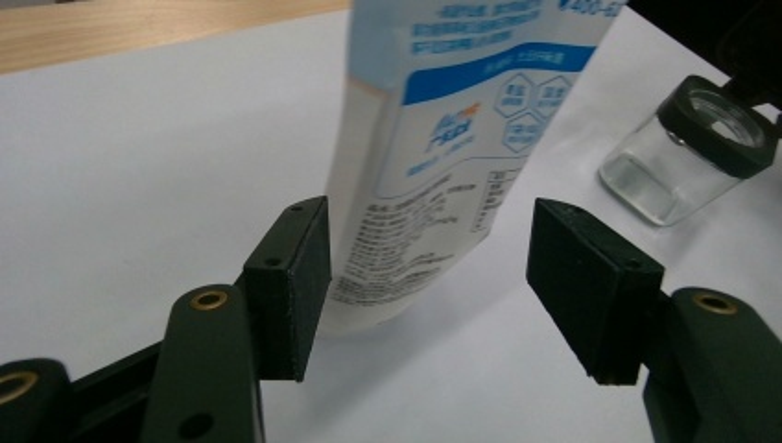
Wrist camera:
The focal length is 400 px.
How much is the width of the jar?
[A] 7 centimeters
[B] 15 centimeters
A
Compute the depth of the lid at (720, 128) in camera coordinates.
[A] 28 centimeters
[B] 180 centimeters
[C] 52 centimeters
[D] 97 centimeters
A
